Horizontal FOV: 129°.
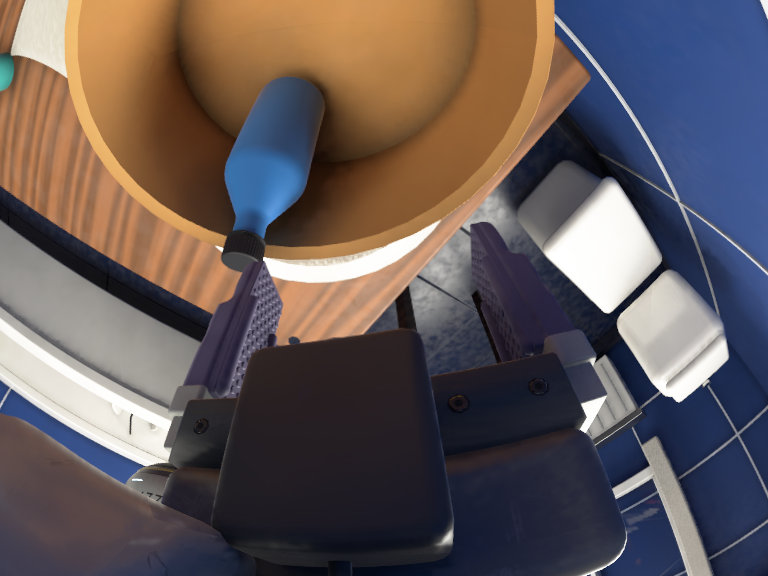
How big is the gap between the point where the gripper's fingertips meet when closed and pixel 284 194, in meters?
0.124

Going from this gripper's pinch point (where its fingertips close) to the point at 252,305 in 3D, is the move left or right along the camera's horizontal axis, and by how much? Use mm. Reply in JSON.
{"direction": "left", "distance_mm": 45}

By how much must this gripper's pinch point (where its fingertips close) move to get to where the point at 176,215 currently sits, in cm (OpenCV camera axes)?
(-15.6, -4.7, 7.1)

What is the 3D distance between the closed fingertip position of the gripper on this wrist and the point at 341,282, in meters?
0.394

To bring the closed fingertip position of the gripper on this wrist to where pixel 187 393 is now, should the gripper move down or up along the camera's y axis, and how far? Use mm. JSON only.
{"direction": "down", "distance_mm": 43}

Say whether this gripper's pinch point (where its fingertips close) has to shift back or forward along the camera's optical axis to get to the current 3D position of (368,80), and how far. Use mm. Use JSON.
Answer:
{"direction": "forward", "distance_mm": 140}

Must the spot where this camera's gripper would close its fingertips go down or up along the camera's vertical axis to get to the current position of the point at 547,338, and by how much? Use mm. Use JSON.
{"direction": "down", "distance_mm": 24}

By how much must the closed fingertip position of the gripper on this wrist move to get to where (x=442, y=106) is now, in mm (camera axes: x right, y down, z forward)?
(68, -180, 161)

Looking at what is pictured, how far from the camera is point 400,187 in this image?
283mm

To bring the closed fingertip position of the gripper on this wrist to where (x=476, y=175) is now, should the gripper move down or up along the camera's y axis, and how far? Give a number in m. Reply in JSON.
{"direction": "up", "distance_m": 0.065}

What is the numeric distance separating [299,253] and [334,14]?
0.756 ft

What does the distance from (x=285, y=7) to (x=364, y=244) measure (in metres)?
0.245

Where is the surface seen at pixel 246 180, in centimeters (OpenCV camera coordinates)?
(-10.0, -7.8, 22.6)

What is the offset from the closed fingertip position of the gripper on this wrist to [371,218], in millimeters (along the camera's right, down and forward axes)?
(-4, -46, 112)

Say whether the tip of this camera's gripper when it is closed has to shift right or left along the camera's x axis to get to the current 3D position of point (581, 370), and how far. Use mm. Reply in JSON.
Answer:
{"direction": "right", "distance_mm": 58}

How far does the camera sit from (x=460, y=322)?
1727mm

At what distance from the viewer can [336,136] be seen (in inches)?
13.51

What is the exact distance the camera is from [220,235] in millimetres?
247

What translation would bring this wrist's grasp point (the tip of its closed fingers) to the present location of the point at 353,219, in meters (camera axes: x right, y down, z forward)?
(-0.019, -0.046, 0.119)

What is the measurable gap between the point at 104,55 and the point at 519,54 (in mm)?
297
